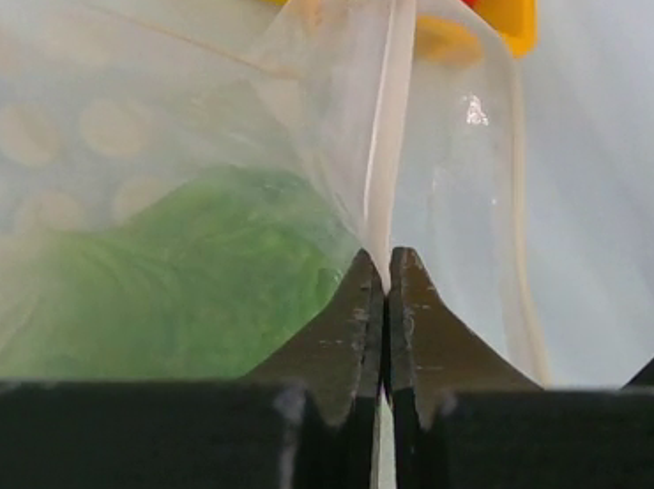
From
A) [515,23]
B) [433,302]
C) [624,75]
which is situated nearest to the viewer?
[433,302]

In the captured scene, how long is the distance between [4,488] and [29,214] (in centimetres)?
32.5

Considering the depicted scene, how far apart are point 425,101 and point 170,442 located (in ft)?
1.407

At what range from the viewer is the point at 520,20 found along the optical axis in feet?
1.407

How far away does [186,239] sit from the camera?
35.6cm

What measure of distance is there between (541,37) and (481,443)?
52.5 centimetres

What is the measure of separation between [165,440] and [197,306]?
0.319 metres

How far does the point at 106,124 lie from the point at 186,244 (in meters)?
0.073

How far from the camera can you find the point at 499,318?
436 mm

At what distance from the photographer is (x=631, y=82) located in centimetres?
53.9

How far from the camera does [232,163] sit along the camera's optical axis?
14.73 inches

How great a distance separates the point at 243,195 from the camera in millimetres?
371

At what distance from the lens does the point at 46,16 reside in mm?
353

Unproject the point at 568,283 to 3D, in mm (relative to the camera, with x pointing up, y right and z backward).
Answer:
(-26, 165, -466)

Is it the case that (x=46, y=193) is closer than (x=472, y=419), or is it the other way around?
(x=472, y=419)

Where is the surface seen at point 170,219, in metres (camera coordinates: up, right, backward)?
(0.014, -0.078, -0.356)

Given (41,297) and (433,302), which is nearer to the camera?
(433,302)

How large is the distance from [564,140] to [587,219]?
0.061m

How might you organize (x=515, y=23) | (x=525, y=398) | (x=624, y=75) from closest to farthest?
(x=525, y=398) < (x=515, y=23) < (x=624, y=75)

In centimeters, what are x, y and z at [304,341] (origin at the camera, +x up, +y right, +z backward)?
(-1.3, -0.3, -9.6)

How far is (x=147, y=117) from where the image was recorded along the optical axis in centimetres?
36.4

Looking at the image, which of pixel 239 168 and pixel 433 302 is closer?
pixel 433 302

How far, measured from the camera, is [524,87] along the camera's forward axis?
0.486 meters
